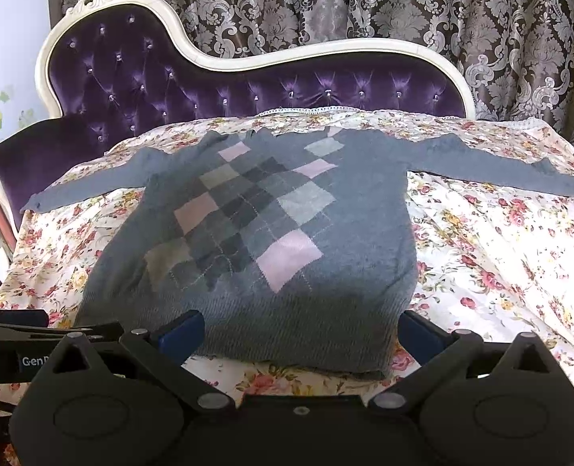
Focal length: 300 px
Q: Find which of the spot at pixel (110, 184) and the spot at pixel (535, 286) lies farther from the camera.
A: The spot at pixel (110, 184)
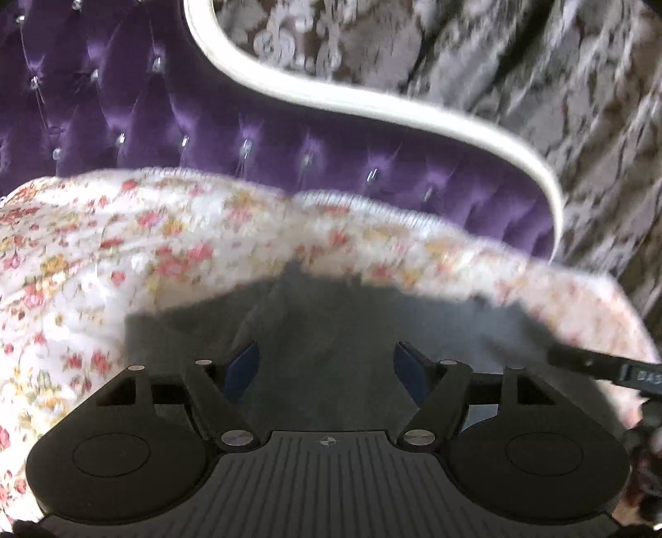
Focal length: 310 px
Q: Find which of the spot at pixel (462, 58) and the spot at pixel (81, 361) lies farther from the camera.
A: The spot at pixel (462, 58)
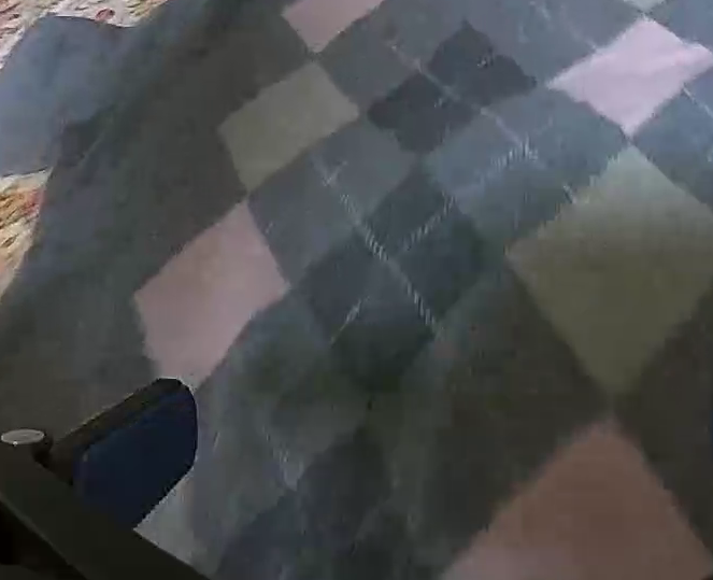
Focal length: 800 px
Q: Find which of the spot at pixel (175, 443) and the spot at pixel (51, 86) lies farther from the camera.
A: The spot at pixel (51, 86)
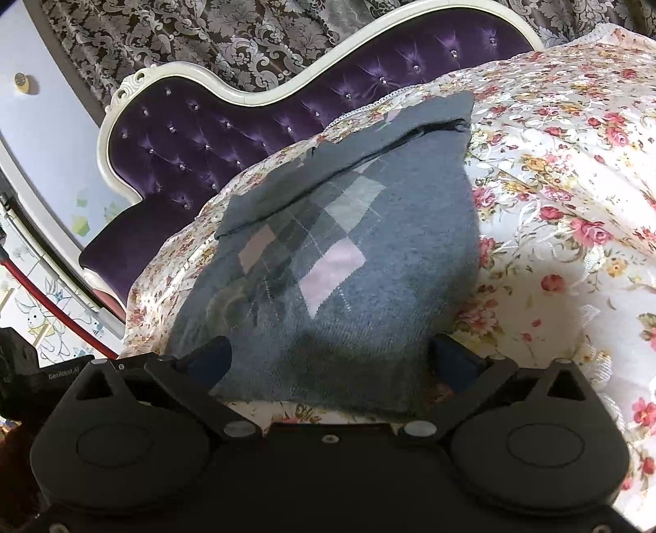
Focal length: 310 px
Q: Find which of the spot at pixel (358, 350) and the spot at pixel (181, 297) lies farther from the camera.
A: The spot at pixel (181, 297)
